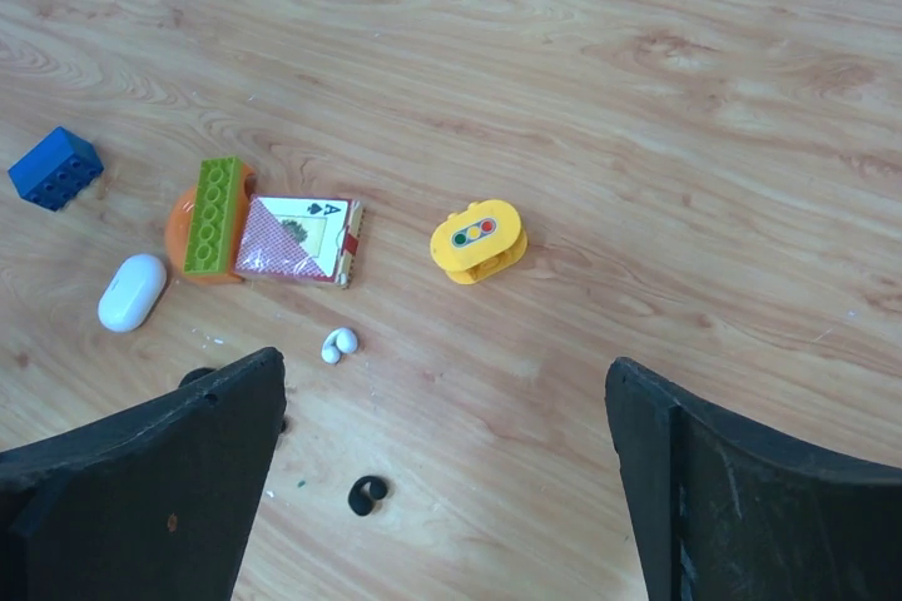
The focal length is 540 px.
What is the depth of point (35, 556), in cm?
6.4
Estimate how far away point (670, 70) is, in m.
0.387
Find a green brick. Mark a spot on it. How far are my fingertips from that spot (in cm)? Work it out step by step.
Where the fingertips would meet: pixel (444, 362), depth ≈ 14.9 cm
Green brick: pixel (214, 213), depth ≈ 42.1 cm
Ahead = object depth - fingertip depth = 42.1 - 14.9 = 27.2 cm
Right of the fingertips ≈ -19.1 cm
Down from the fingertips ≈ -8.4 cm
Straight-line distance = √(ahead² + right² + down²) = √(27.2² + (-19.1)² + (-8.4)²) = 34.3 cm
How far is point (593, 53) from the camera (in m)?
0.406
